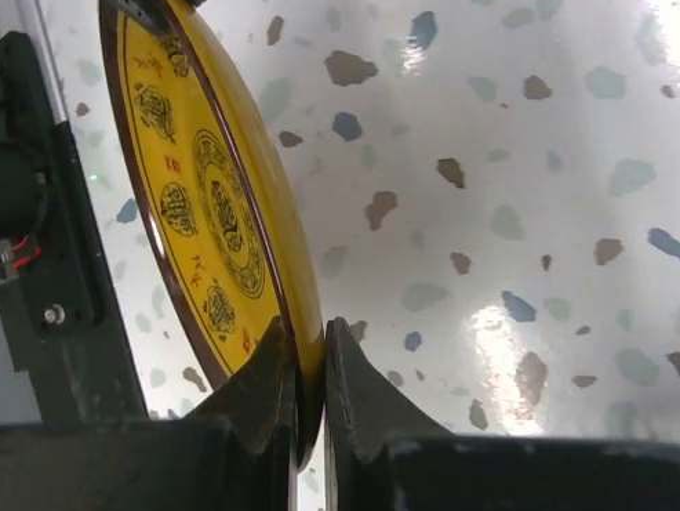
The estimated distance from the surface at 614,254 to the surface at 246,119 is 15.9 centimetres.
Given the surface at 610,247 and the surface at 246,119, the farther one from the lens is the surface at 610,247.
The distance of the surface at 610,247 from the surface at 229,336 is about 14.7 centimetres.
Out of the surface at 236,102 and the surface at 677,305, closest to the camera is the surface at 236,102.
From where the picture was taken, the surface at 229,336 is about 20.8 centimetres away.
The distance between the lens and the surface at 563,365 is 21.8 centimetres.
